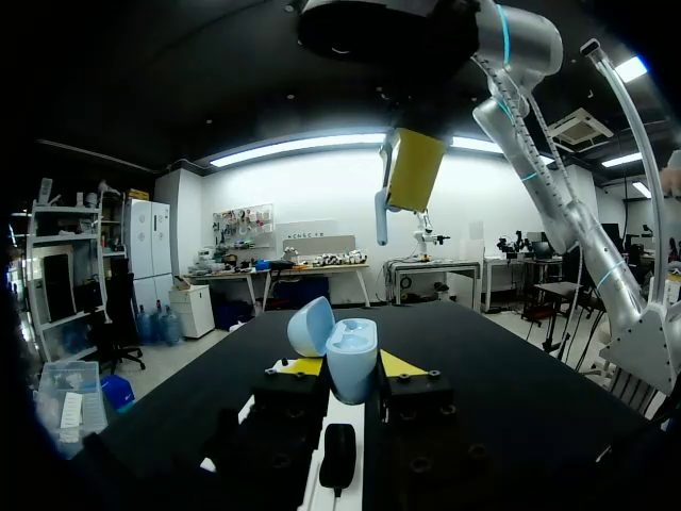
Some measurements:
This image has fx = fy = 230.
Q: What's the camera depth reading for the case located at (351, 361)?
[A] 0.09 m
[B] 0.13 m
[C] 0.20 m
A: A
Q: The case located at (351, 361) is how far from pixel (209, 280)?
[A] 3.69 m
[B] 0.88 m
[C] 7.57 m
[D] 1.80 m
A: A
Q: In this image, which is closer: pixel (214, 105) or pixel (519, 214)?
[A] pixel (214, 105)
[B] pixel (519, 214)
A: A
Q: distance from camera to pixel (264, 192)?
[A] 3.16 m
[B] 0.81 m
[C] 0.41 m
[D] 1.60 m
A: A
